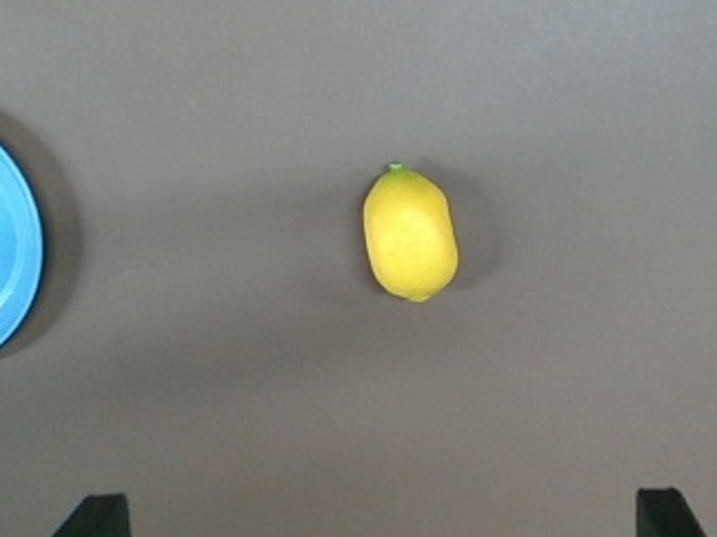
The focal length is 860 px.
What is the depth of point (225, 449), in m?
0.63
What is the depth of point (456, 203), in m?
0.60
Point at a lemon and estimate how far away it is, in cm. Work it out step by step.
Position in the image: (409, 236)
Endpoints: (393, 164), (423, 300)
Size in the image = sqrt((423 - 393)^2 + (300 - 164)^2) = 139 px
Actual size: about 9.2 cm
Distance = focal length * actual size / size in the image = 860 * 9.2 / 139 = 56.9 cm
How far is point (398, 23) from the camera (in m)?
0.59
